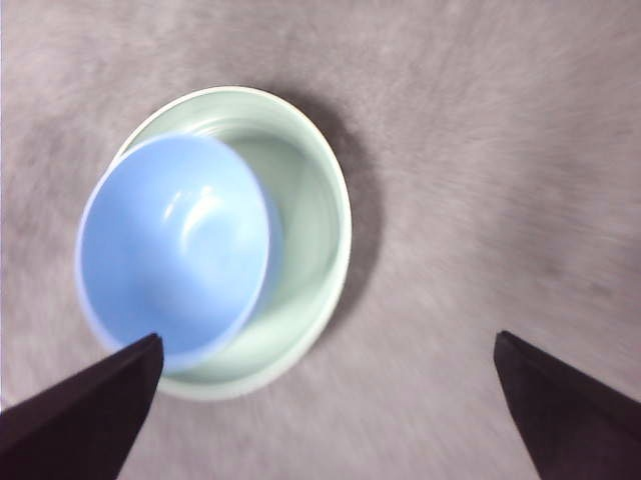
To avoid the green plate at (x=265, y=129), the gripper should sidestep right.
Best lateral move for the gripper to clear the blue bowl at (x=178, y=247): right.
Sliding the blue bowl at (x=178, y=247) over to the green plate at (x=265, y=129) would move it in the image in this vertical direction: up.
